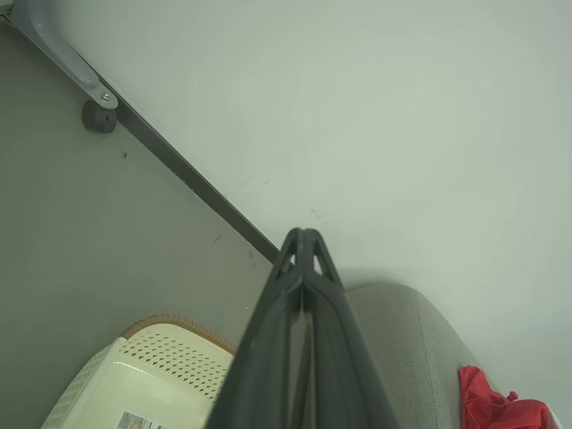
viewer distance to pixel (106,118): 57.3 centimetres
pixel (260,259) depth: 80.4 centimetres
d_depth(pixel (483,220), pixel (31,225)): 16.9 centimetres
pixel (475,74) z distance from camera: 45.7 centimetres
